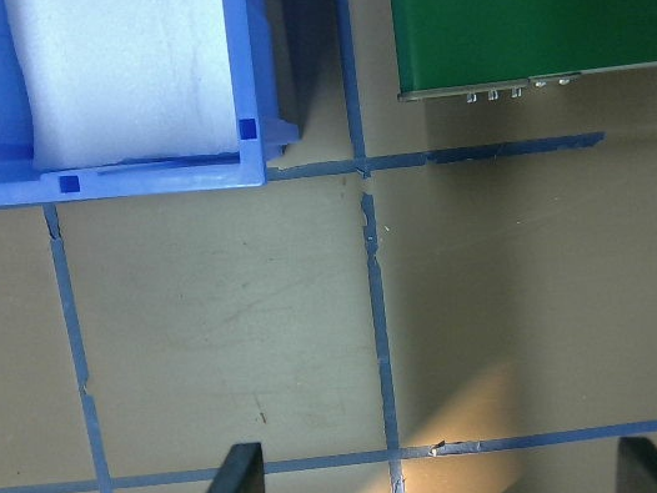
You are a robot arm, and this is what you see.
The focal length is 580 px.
lateral correction for the blue bin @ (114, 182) - left
the blue bin ahead of fingertips along the approach axis - 14.3 centimetres
Hand cam up/down from the tool axis for the blue bin - up
